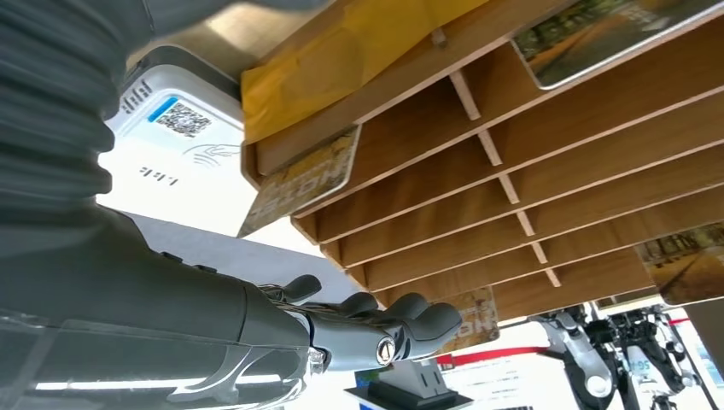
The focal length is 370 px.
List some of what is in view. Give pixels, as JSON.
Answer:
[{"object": "rack", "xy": [529, 171]}, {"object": "white card reader", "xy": [174, 145]}]

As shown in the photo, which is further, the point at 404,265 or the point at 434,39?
the point at 404,265

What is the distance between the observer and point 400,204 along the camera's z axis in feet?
0.576

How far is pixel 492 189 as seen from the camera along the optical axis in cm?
17.5

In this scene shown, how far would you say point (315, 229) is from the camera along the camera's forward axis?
197 millimetres

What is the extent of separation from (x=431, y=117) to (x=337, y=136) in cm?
4.0

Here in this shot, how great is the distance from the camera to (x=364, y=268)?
0.226m

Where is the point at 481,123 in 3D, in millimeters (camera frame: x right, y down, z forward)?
(46, -33, 140)

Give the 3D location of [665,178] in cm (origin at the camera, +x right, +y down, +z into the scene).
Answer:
(13.5, -1.3, 16.1)

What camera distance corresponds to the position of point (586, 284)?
0.204m

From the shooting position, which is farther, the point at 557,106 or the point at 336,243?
the point at 336,243

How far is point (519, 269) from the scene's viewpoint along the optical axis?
0.658 feet

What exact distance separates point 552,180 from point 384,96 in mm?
86

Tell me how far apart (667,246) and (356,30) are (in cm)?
16.9

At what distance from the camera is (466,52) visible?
0.124 m

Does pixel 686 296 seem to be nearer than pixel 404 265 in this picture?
Yes

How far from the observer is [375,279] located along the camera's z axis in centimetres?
22.2

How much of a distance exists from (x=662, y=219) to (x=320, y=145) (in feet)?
0.532
